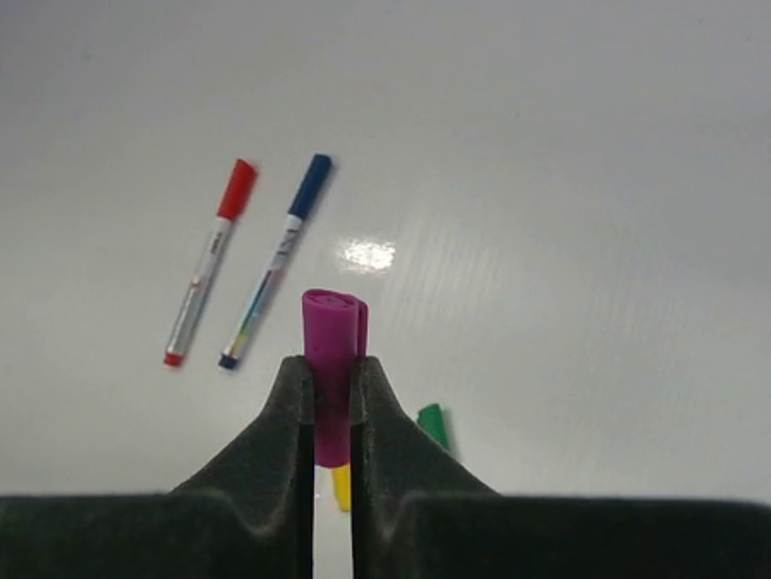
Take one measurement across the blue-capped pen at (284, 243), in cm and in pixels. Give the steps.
Real size: about 14.1 cm
Edge pixels: (227, 369), (325, 155)
Apparent size = sqrt((325 - 227)^2 + (369 - 155)^2) = 235 px
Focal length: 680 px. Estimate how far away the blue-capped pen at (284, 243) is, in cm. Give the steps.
Depth = focal length * real size / apparent size = 680 * 14.1 / 235 = 40.8 cm
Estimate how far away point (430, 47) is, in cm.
41.0
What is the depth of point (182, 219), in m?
0.46
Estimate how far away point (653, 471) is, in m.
0.28
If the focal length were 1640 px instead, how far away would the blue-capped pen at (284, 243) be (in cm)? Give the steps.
Depth = focal length * real size / apparent size = 1640 * 14.1 / 235 = 98.4 cm
